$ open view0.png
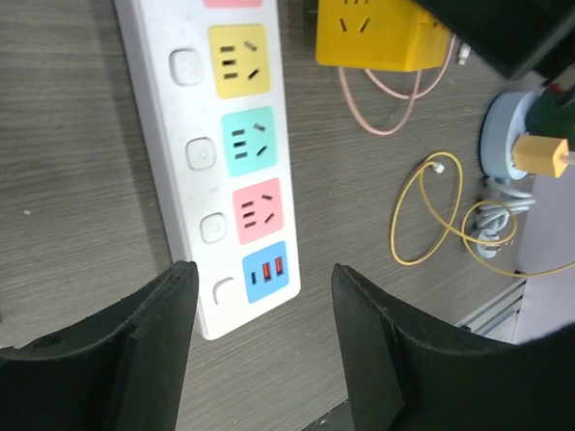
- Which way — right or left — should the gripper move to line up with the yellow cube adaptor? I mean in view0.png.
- right
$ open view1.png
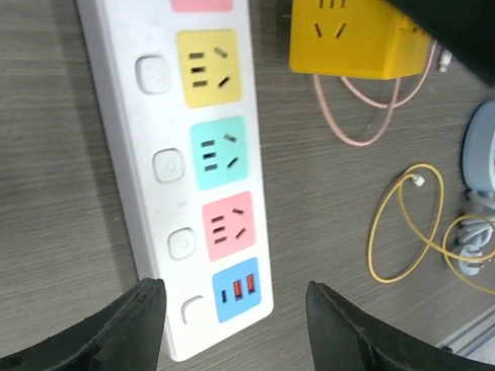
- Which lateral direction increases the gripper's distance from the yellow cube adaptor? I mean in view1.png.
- left
